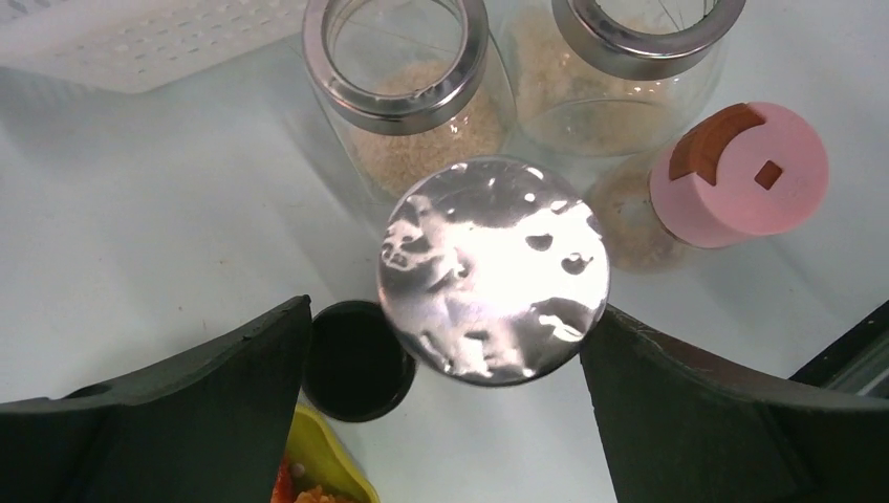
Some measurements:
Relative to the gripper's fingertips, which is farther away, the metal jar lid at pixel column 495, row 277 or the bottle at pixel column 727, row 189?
the bottle
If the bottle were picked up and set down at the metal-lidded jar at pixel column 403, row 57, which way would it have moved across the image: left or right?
left
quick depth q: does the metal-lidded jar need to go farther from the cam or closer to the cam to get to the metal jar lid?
closer
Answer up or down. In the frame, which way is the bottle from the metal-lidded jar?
down
